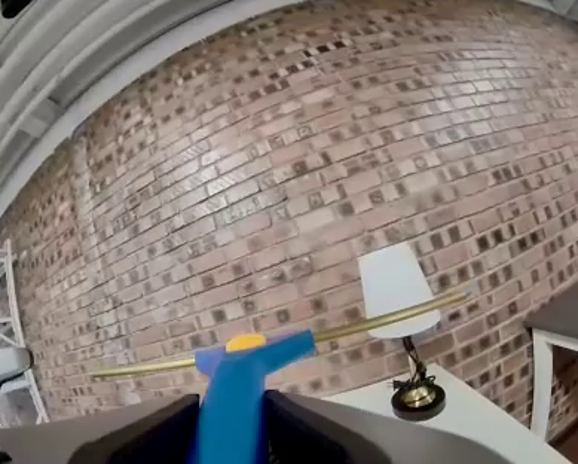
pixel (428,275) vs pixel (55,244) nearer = pixel (428,275)
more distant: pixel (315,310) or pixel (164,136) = pixel (164,136)
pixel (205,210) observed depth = 74.2 cm
